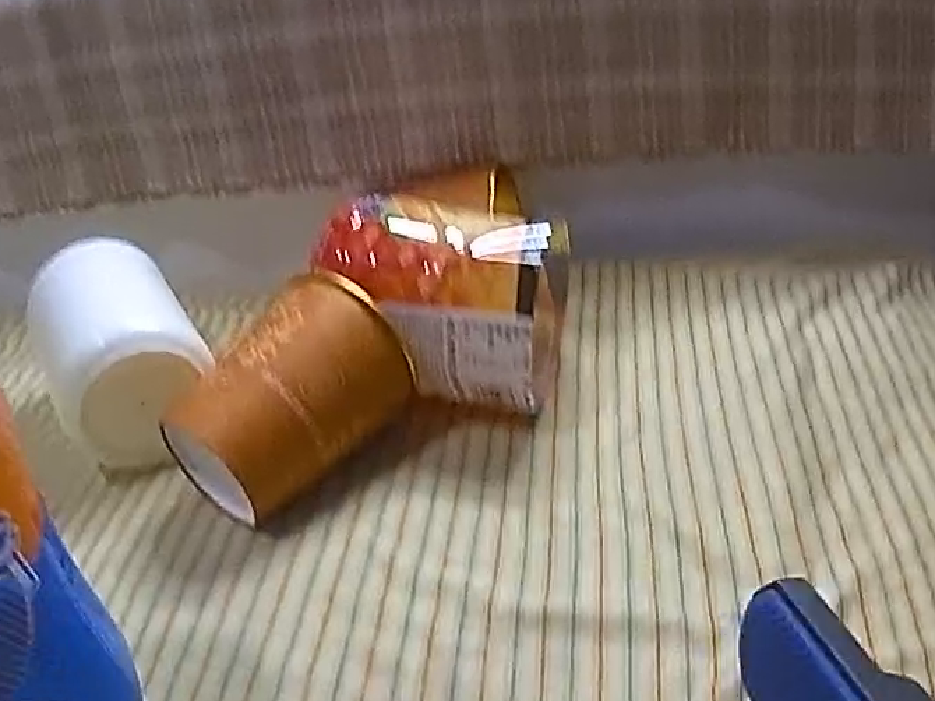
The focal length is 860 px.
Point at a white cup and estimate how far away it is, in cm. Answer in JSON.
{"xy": [127, 351], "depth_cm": 33.1}
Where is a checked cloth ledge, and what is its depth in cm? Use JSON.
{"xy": [371, 64], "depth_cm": 41.9}
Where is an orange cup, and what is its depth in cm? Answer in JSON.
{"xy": [302, 414], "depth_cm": 31.4}
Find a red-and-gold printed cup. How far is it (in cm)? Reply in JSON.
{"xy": [455, 274], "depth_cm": 33.2}
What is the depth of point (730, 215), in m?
0.44
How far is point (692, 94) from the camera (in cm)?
40.7
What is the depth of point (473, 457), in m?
0.34
